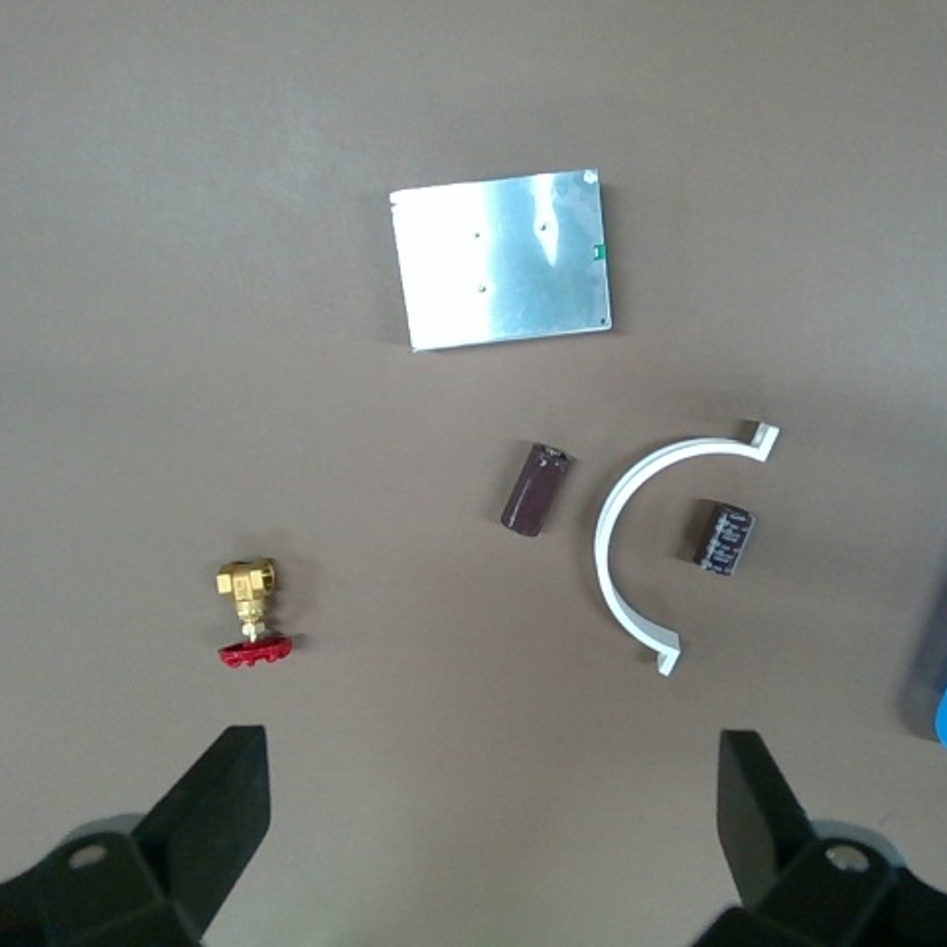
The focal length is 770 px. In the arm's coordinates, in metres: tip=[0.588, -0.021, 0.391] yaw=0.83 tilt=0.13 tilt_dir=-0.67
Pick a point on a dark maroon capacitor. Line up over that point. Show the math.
Dark maroon capacitor: at (545, 468)
Where the gripper would land: (521, 450)
Gap right in the picture ≈ 0.017 m
Gap up in the picture ≈ -0.009 m
Picture right, in the arm's axes = (cos(yaw), sin(yaw)) = (cos(0.83), sin(0.83)) = (0.675, 0.738)
Picture up, in the arm's axes = (-sin(yaw), cos(yaw)) = (-0.738, 0.675)
Move = gap right × picture right + gap up × picture up = 0.017 × (0.675, 0.738) + (-0.009) × (-0.738, 0.675) = (0.018, 0.006) m
Target = tip + move = (0.588, -0.021) + (0.018, 0.006) = (0.606, -0.015) m
Distance to move = √(0.018² + 0.006²) = 0.019 m
Lined up already (within 0.02 m)? 0.019 < 0.02, so yes
